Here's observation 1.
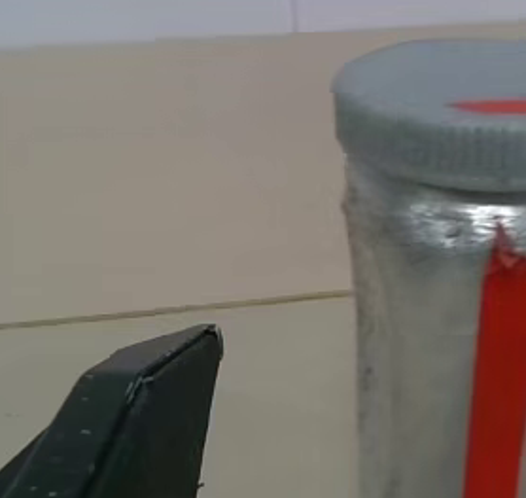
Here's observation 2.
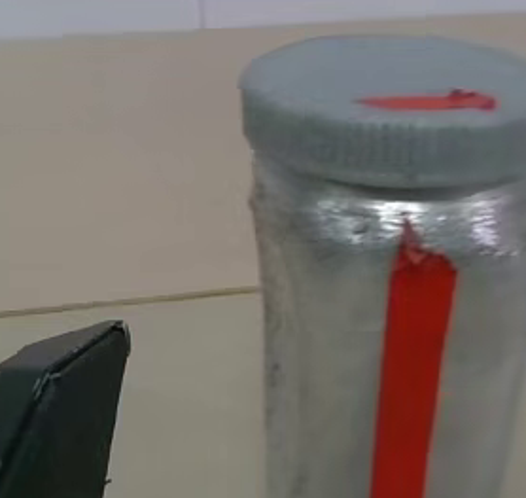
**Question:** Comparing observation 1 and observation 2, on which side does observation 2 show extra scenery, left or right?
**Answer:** right

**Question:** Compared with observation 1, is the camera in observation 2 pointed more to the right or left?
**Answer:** right

